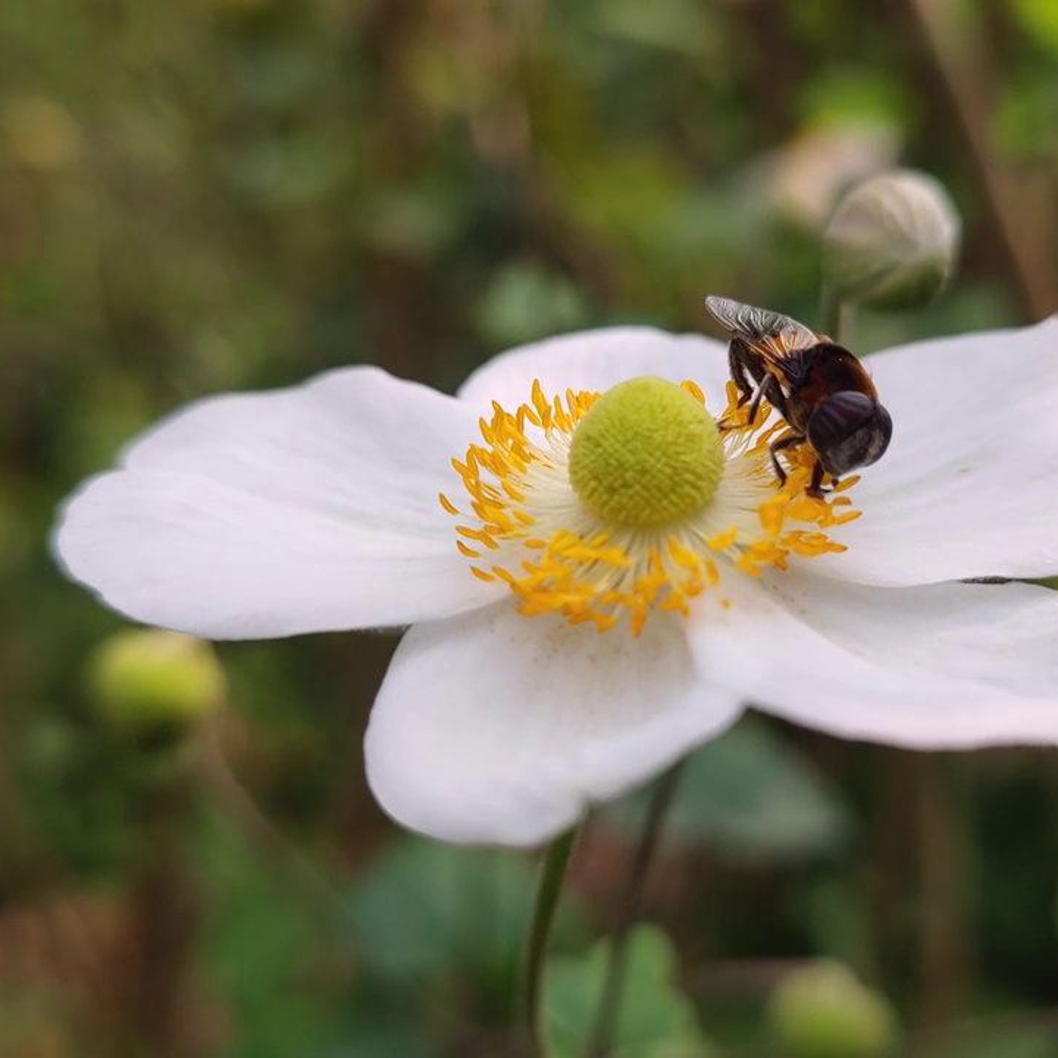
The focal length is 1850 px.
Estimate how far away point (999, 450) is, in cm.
11.0
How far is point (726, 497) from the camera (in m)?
0.115
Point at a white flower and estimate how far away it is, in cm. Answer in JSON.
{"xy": [684, 591], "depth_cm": 10.3}
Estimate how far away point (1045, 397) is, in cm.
11.2
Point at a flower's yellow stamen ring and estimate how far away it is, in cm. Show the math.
Location: (631, 553)
Edges: (443, 503), (853, 517)
Apparent span = sqrt((853 - 443)**2 + (517 - 503)**2) = 410 px
True span ~ 2.5 cm
Depth = focal length * true span / apparent span = 1850 * 2.5 / 410 = 11.3 cm
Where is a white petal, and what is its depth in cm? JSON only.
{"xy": [948, 670], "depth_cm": 9.7}
